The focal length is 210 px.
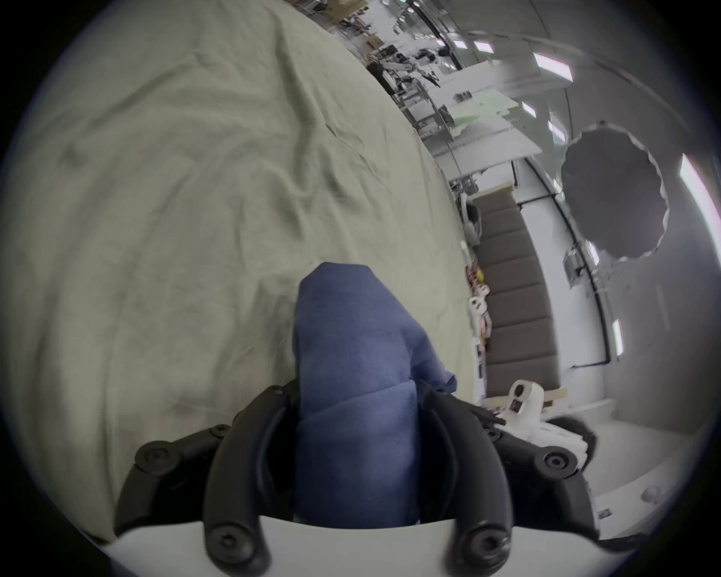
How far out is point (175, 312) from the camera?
0.217 feet

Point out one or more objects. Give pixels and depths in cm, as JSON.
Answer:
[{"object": "blue knit short-sleeved shirt", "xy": [352, 398], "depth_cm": 7.8}]

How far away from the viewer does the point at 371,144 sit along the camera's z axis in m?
0.277

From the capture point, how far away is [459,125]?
2.652 meters

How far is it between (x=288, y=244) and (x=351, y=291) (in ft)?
0.173

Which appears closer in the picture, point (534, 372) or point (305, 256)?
point (305, 256)

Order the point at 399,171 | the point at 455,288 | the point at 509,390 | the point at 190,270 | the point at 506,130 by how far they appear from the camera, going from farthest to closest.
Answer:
the point at 506,130 → the point at 509,390 → the point at 455,288 → the point at 399,171 → the point at 190,270

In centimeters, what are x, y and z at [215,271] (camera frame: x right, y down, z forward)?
(-6.8, -0.9, 8.5)

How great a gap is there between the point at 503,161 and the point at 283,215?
10.052ft

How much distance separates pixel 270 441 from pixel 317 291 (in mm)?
71

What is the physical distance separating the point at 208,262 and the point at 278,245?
44 millimetres

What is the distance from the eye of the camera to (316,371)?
87 mm

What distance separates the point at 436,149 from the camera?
3.076 meters

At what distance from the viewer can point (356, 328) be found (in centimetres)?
9.5

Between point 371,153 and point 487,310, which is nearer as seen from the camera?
point 371,153

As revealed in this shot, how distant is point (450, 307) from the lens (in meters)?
0.424

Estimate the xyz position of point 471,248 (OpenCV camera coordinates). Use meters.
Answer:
(0.566, -0.209, 0.991)

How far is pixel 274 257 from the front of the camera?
0.375ft
